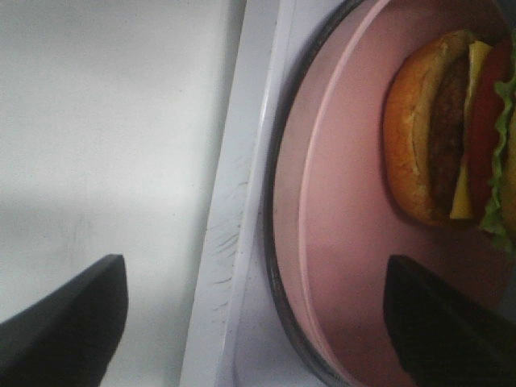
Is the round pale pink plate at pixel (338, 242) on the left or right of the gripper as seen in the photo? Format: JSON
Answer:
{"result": "right"}
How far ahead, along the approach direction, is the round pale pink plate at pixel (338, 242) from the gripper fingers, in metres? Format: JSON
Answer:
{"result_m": 0.074}
